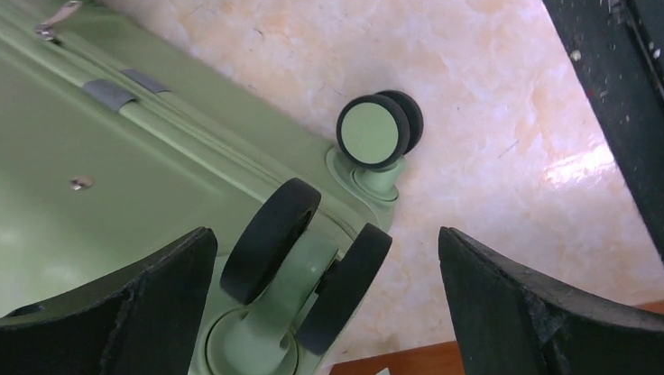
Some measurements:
- In this picture, how far from the camera is the spot at pixel [41, 169], in centimetres? Answer in a sentence.
- The spot at pixel [41, 169] sits about 19.2 cm away.
- Which is at a greater distance from the camera, the twin wheel @ [302, 260] or the spot at pixel [490, 12]? Tell me briefly.
- Looks like the spot at pixel [490, 12].
- 3.2 cm — is the spot at pixel [82, 361] closer than that to the camera? (Y/N)
- N.
- nearer the camera? the spot at pixel [265, 222] or the spot at pixel [198, 150]
Answer in a sentence.
- The spot at pixel [265, 222] is closer to the camera.
- Say which is nearer to the lens: the spot at pixel [420, 319] or the spot at pixel [622, 230]. Tell me briefly.
- Going with the spot at pixel [622, 230].
- distance from the spot at pixel [82, 361] to the spot at pixel [490, 12], in centimetres? Tell me briefly.
- ~29.6 cm
